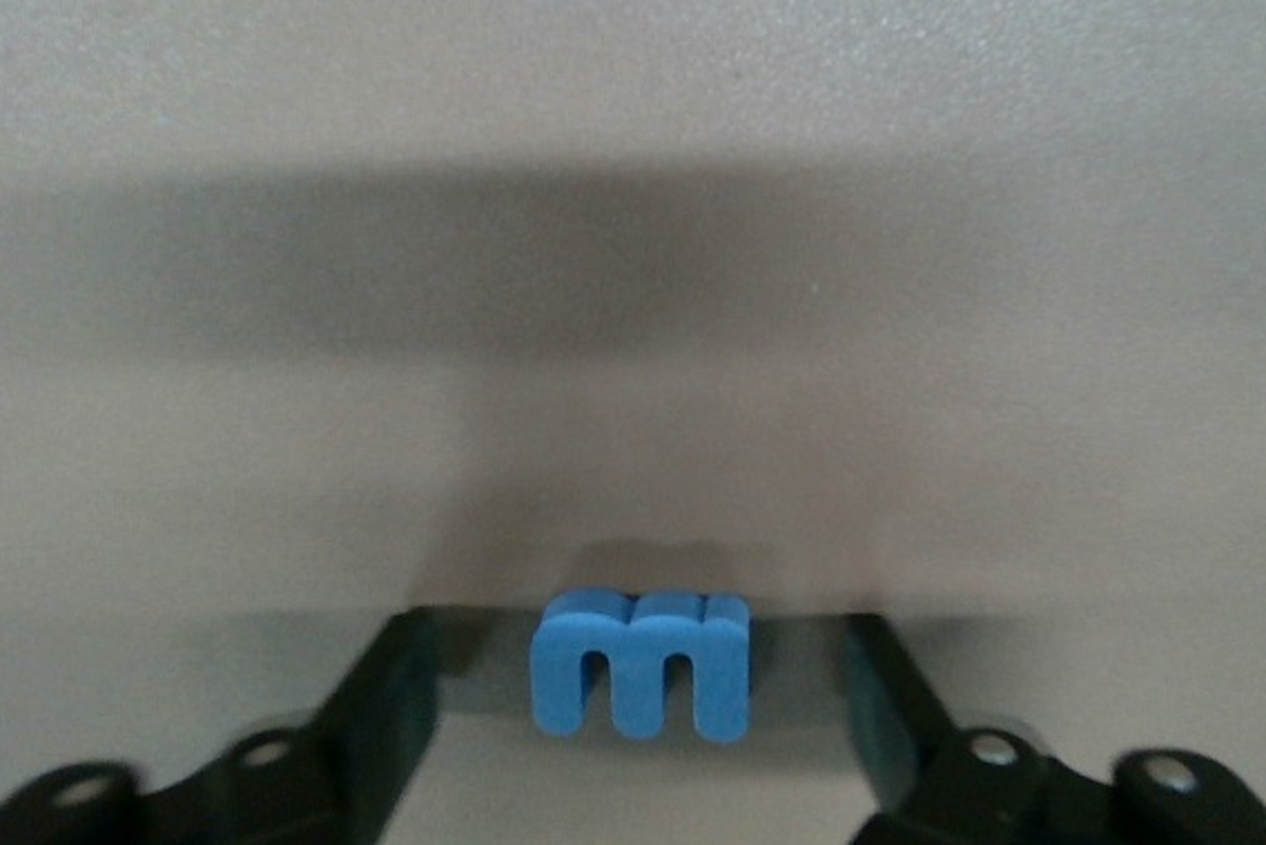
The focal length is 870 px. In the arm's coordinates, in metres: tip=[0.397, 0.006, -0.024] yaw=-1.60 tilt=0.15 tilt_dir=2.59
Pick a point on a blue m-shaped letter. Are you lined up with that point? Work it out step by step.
Blue m-shaped letter: pixel (636, 634)
Where the gripper would land: (641, 638)
Offset right in the image ≈ 0.002 m
Offset up in the image ≈ 0.019 m
Image right, in the arm's axes = (cos(yaw), sin(yaw)) = (cos(-1.60), sin(-1.60)) = (-0.029, -1.000)
Image up, in the arm's axes = (-sin(yaw), cos(yaw)) = (1.000, -0.029)
Move = offset right × image right + offset up × image up = 0.002 × (-0.029, -1.000) + 0.019 × (1.000, -0.029) = (0.019, -0.003) m
Target = tip + move = (0.397, 0.006) + (0.019, -0.003) = (0.416, 0.003) m
Distance to move = √(0.019² + (-0.003)²) = 0.019 m
Lined up (within 0.02 m)? 0.019 < 0.02, so yes
